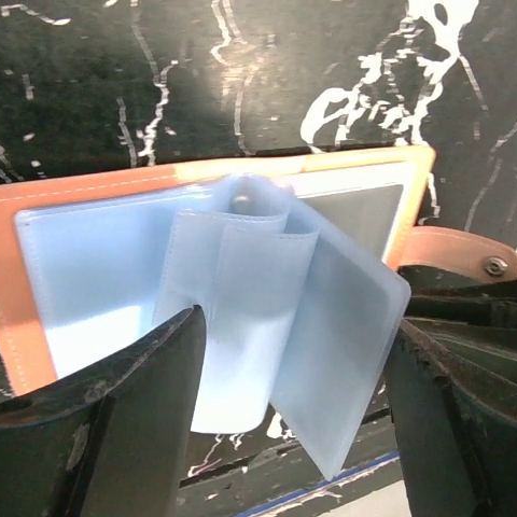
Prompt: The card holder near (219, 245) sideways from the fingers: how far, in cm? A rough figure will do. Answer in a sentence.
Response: The lateral offset of the card holder near (219, 245) from the gripper fingertips is 2 centimetres left.

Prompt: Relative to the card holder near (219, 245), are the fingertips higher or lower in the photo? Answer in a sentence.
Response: In the photo, the fingertips appear lower than the card holder near (219, 245).

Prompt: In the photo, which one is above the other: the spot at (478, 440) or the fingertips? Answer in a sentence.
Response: The fingertips appear above the spot at (478, 440) in the photo.

